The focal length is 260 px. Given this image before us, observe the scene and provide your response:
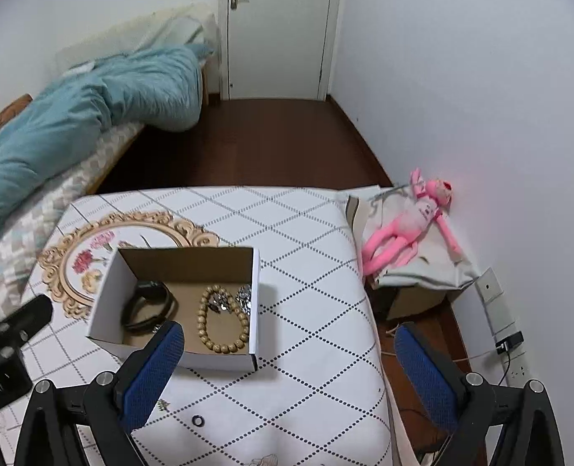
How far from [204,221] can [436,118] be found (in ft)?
2.658

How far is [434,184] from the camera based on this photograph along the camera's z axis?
68.7cm

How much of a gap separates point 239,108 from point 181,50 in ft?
2.418

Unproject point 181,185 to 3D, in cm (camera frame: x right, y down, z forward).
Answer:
(-50.4, -23.3, 114.7)

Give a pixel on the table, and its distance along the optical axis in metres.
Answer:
(312, 301), 0.309 metres

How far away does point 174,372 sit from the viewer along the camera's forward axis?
23.4 cm

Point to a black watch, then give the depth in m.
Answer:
(147,307), 0.282 m

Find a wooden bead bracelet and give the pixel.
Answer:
(222, 320)

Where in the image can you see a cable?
(509, 362)

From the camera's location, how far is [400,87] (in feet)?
2.971

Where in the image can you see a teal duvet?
(61, 126)

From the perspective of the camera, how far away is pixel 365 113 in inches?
52.54

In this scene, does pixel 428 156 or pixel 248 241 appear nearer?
pixel 248 241

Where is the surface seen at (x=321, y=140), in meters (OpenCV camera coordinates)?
(0.210, -0.576, 1.520)

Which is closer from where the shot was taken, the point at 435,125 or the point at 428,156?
the point at 435,125

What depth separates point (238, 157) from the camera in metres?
1.331

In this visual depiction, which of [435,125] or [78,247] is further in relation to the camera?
[435,125]

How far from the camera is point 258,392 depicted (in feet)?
0.751

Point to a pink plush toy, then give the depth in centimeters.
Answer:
(407, 226), 71.3 centimeters

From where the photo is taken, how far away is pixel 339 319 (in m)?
0.292

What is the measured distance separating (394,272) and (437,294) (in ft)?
0.696

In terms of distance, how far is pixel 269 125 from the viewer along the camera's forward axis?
163.7 centimetres

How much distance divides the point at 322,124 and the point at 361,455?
1.827 metres
